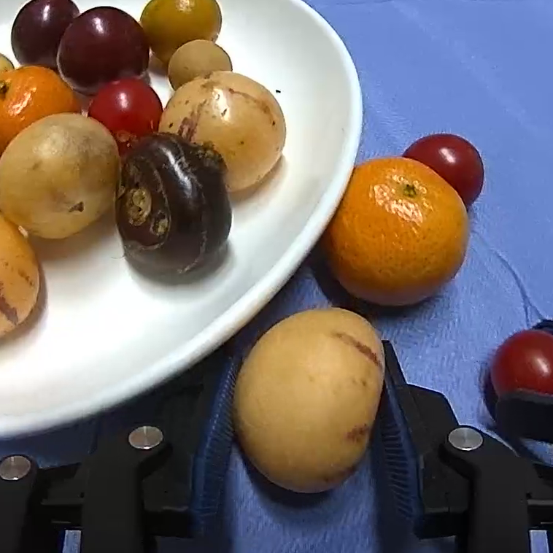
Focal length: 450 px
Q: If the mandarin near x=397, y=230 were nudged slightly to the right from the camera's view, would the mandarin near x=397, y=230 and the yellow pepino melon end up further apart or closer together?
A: further apart
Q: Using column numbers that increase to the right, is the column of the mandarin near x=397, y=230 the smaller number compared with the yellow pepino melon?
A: no
